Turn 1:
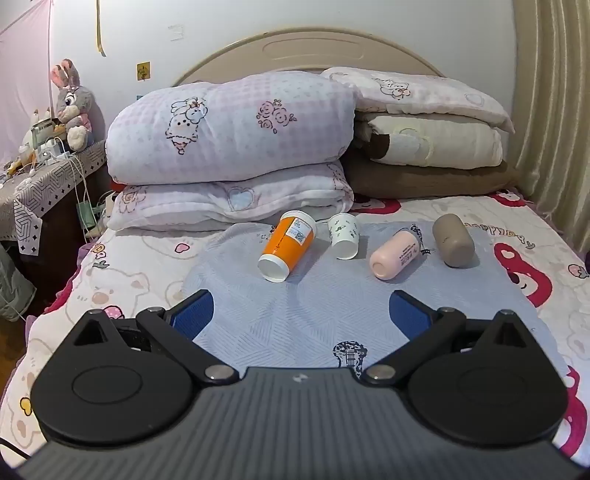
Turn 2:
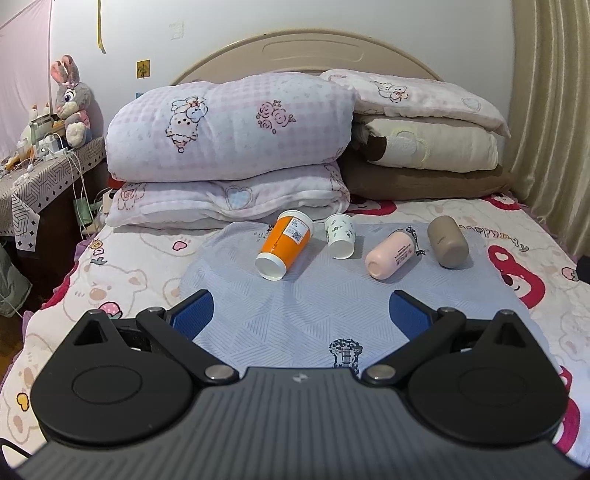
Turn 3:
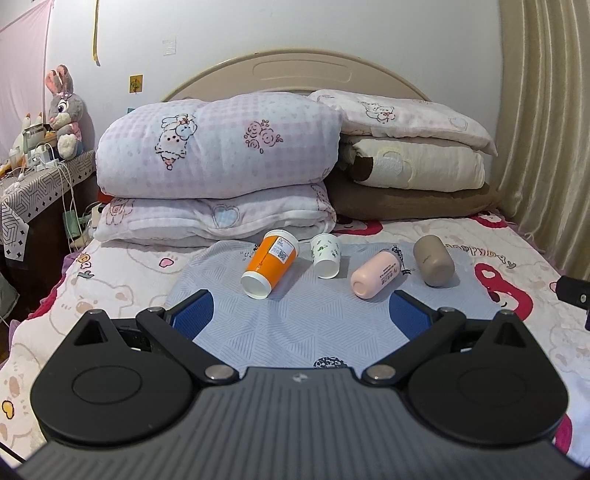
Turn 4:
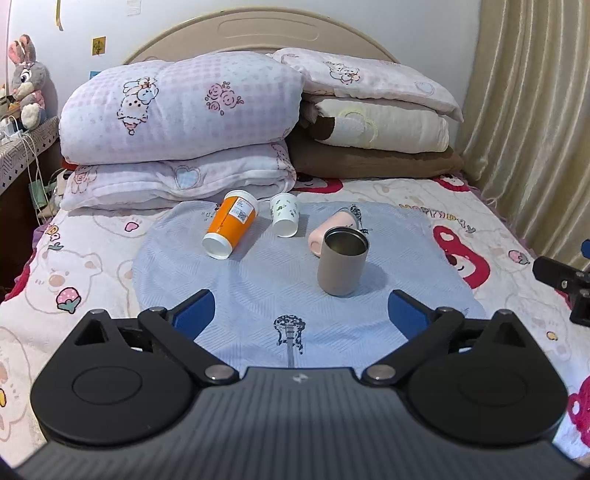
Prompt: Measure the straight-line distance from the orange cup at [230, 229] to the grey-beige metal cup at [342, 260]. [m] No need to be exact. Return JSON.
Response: {"answer_m": 0.23}

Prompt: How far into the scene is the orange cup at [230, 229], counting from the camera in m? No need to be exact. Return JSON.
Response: {"answer_m": 0.52}

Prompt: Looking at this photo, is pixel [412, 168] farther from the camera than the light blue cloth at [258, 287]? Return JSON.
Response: {"answer": true}

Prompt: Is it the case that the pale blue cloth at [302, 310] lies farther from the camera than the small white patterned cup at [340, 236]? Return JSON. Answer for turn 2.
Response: {"answer": false}

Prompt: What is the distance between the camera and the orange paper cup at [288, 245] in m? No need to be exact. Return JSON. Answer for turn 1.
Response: {"answer_m": 0.51}

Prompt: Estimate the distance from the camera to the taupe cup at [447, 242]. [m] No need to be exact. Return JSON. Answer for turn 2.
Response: {"answer_m": 0.51}

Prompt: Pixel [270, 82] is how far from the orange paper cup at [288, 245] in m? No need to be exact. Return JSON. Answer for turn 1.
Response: {"answer_m": 0.40}

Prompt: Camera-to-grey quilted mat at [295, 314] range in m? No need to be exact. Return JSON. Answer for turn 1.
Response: {"answer_m": 0.45}

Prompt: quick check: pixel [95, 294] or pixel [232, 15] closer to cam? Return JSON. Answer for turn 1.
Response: {"answer": "pixel [95, 294]"}

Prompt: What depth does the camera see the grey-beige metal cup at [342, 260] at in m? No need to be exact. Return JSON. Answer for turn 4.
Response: {"answer_m": 0.43}

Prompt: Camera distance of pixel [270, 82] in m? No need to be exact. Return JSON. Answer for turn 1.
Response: {"answer_m": 0.60}

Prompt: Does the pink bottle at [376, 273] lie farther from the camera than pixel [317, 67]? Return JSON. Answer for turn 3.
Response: {"answer": false}

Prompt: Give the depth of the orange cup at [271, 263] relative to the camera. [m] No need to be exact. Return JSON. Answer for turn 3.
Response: {"answer_m": 0.52}

